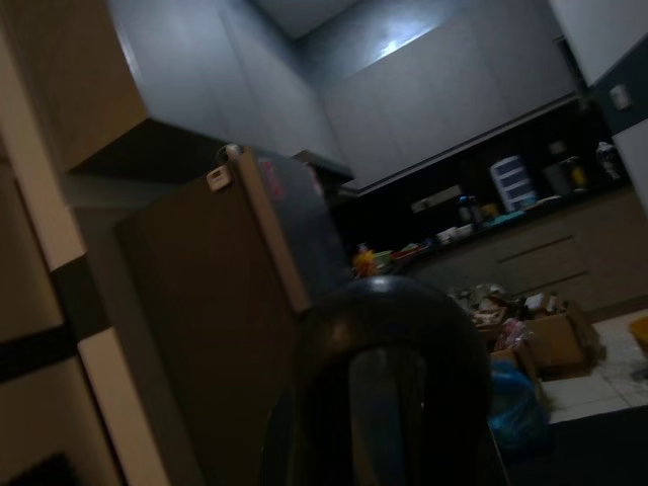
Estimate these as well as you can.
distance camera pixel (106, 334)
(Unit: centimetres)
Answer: Around 107 centimetres
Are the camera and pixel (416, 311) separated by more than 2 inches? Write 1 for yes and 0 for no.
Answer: 1
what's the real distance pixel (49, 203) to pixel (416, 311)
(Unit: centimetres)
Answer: Around 136 centimetres
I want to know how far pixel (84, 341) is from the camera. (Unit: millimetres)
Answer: Around 1097 millimetres
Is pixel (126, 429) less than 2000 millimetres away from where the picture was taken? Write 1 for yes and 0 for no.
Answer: 1
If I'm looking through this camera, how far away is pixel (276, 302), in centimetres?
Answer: Around 103 centimetres
